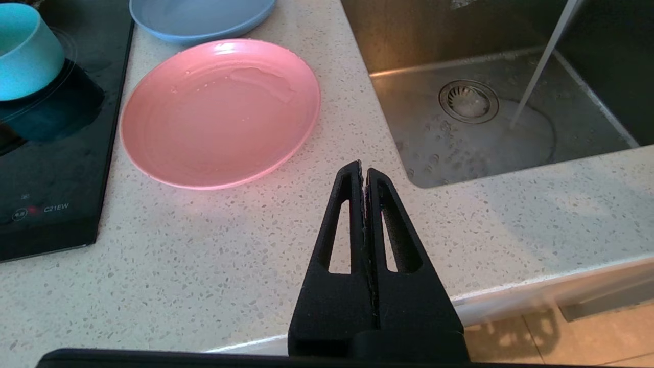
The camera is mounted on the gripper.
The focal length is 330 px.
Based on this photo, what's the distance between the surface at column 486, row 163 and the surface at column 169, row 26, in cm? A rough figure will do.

I'd say 54 centimetres.

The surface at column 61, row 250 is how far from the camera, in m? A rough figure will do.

It's roughly 0.29 metres from the lens.

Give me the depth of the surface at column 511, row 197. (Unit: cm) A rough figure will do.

That's 30 centimetres.

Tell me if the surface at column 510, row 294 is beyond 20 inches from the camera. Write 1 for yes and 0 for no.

0

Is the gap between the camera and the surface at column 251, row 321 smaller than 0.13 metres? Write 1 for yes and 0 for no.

0

